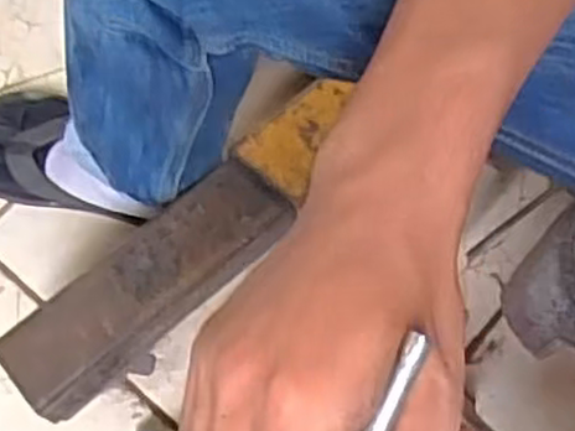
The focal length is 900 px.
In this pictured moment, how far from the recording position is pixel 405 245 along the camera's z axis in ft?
0.91

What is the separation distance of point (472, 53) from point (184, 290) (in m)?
0.40

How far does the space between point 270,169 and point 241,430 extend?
436mm

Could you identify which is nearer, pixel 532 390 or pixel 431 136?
pixel 431 136

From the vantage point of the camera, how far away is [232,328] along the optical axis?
0.892 ft

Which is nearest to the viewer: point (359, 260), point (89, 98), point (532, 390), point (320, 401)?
point (320, 401)

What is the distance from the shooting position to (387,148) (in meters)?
0.29

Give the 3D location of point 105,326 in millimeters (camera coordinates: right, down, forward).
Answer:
(-129, 79, 639)

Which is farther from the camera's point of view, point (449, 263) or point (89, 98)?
point (89, 98)

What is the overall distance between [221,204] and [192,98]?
0.509 ft

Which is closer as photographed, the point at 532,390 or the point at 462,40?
the point at 462,40

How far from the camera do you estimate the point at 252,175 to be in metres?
0.68

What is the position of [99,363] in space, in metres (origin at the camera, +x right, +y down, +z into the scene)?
(-0.134, 0.105, 0.642)

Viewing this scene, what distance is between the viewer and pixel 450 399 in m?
0.26

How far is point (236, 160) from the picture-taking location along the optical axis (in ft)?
2.24

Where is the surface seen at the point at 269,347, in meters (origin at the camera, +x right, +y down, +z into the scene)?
(-0.005, 0.037, 0.256)

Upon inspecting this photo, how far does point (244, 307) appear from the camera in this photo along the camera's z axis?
276 millimetres

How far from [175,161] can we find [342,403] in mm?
406

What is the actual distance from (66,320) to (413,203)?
414 millimetres

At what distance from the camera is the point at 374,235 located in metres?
0.28

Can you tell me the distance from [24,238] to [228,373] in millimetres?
621

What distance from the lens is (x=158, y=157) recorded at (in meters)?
0.63

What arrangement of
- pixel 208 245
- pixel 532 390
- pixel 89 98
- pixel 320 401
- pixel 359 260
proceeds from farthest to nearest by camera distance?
pixel 532 390 > pixel 208 245 > pixel 89 98 > pixel 359 260 > pixel 320 401
